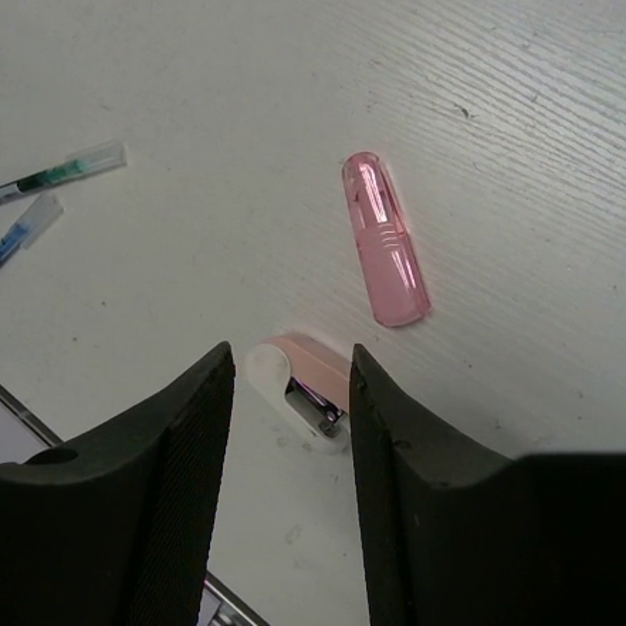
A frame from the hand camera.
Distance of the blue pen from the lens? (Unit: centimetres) Around 35.5 centimeters
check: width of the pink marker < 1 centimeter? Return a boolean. False
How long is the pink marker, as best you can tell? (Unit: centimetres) Around 8.6 centimeters
